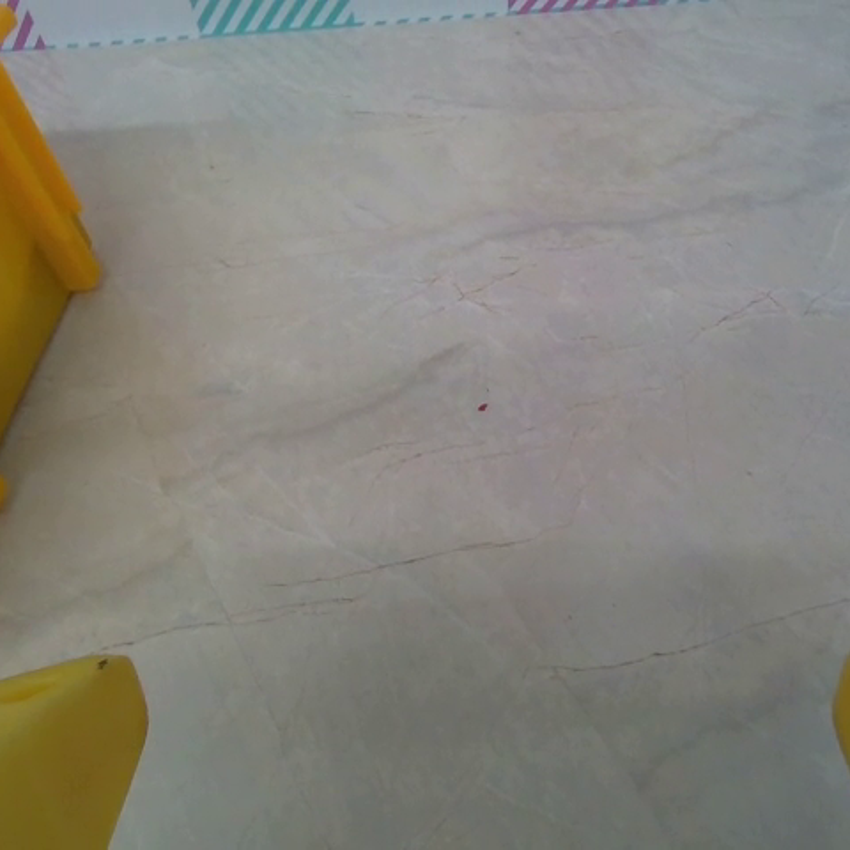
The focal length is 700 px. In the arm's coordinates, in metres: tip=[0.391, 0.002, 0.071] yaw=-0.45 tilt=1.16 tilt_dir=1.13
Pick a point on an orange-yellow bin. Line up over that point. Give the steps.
Orange-yellow bin: at (2, 243)
Where the gripper would land: (494, 795)
Gap right in the picture ≈ -0.138 m
Gap up in the picture ≈ 0.133 m
Picture right, in the arm's axes = (cos(yaw), sin(yaw)) = (cos(-0.45), sin(-0.45)) = (0.900, -0.435)
Picture up, in the arm's axes = (-sin(yaw), cos(yaw)) = (0.435, 0.900)
Move = gap right * picture right + gap up * picture up = -0.138 * (0.900, -0.435) + 0.133 * (0.435, 0.900) = (-0.066, 0.180) m
Goal = tip + move = (0.391, 0.002) + (-0.066, 0.180) = (0.325, 0.182) m
Distance to move = sqrt((-0.066)^2 + 0.180^2) = 0.192 m
Lined up already (within 0.02 m)? 0.192 >= 0.02, so no
